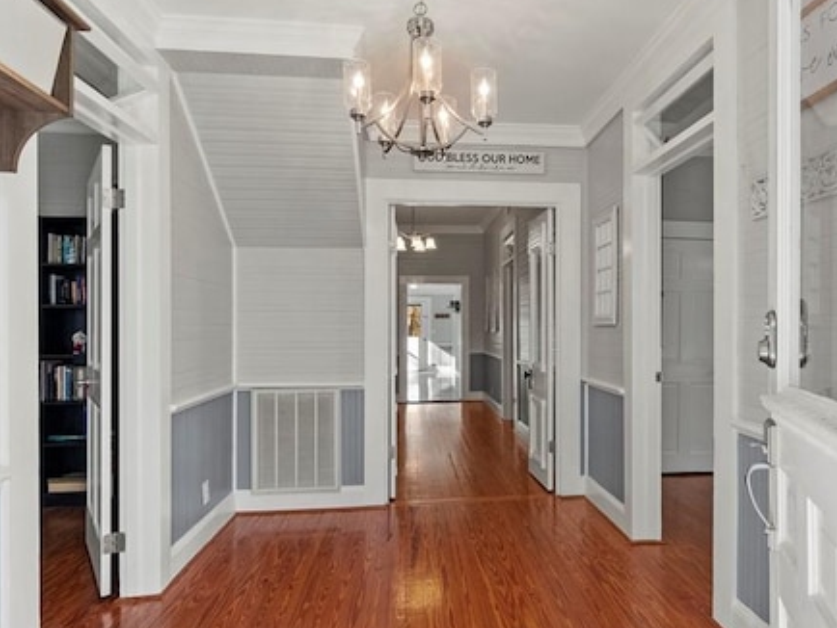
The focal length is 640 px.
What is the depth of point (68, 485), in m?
4.160
